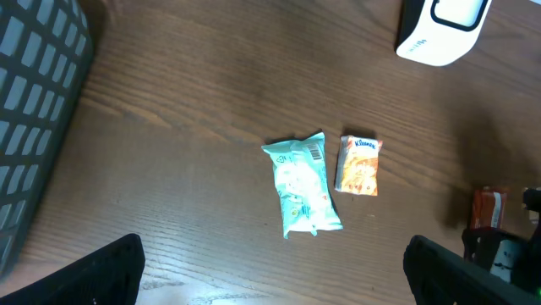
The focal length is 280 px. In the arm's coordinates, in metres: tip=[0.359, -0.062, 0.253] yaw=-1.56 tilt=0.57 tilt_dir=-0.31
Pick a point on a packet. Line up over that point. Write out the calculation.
Packet: at (297, 156)
Where the gripper would land: (230, 196)
Offset right in the picture ≈ 0.078 m
Offset up in the picture ≈ 0.050 m
Picture right, in the arm's axes = (cos(yaw), sin(yaw)) = (cos(-1.56), sin(-1.56)) = (0.011, -1.000)
Picture up, in the arm's axes = (-sin(yaw), cos(yaw)) = (1.000, 0.011)
Move = offset right * picture right + offset up * picture up = 0.078 * (0.011, -1.000) + 0.050 * (1.000, 0.011) = (0.051, -0.077) m
Target = tip + move = (0.359, -0.062) + (0.051, -0.077) = (0.410, -0.139) m
Distance to move = sqrt(0.051^2 + (-0.077)^2) = 0.092 m
Lined up before the move (within 0.02 m)? 0.092 >= 0.02, so no
